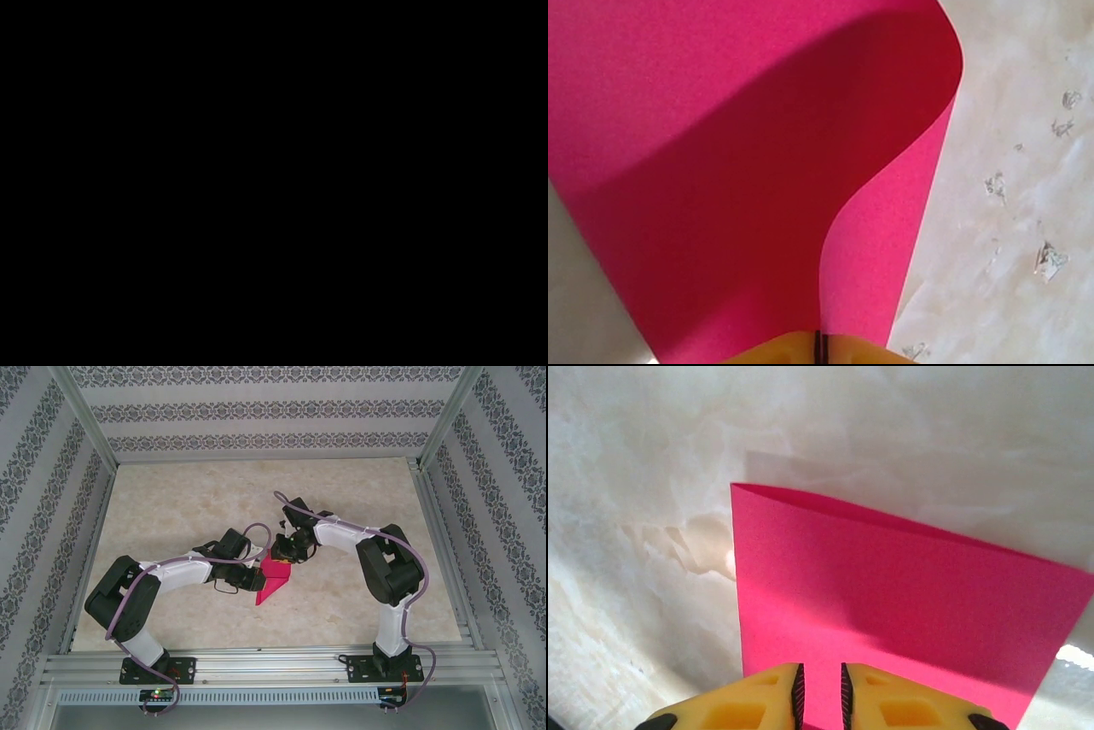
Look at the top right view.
In the wrist-mounted camera's frame, is an up or a down shift needed to point at the paper at x=706, y=69? Reply in plain English. Answer: Head up to aim at the paper at x=706, y=69.
Tell me whether the paper at x=706, y=69 is left or right of the end effector. Reply in plain English. Answer: Easy: left.
Compute the depth of the paper at x=706, y=69 in camera coordinates. Give it in mm. Roughly is fine. Reply in plain English. Answer: 110 millimeters, roughly.
